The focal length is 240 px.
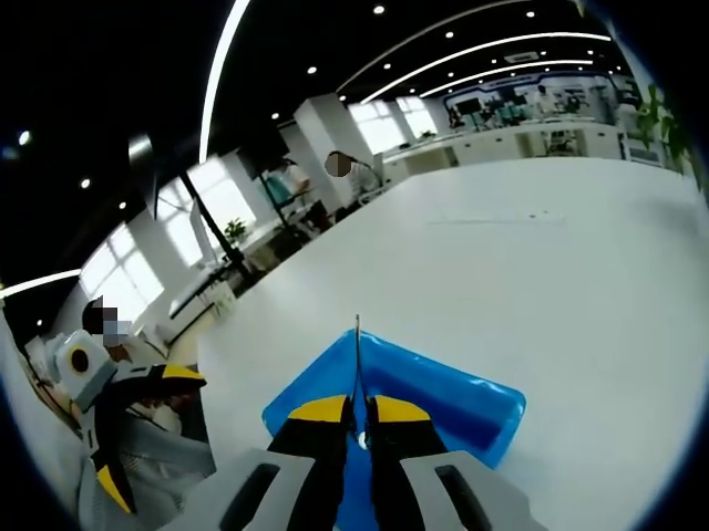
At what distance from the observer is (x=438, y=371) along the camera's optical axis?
0.143 meters

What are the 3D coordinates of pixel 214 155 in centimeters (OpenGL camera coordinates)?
(-256.9, 231.7, -314.6)

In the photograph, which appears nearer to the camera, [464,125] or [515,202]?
[515,202]

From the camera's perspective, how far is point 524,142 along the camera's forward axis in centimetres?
175.7

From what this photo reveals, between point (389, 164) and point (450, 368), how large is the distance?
3128 millimetres

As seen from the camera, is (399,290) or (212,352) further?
(212,352)

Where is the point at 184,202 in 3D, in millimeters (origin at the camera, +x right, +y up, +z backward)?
(-2923, 1375, -2978)

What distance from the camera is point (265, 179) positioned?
1668 millimetres

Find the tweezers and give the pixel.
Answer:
[357,354]

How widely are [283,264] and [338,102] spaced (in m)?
4.087

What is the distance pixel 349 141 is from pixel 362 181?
6.685 feet

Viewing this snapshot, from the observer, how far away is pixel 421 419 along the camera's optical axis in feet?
0.250

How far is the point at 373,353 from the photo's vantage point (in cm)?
20.6

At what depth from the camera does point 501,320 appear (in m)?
0.205

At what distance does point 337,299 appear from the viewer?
0.392m

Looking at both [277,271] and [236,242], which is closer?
[277,271]

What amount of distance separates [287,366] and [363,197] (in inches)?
82.01

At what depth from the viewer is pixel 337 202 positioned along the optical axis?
4366 mm
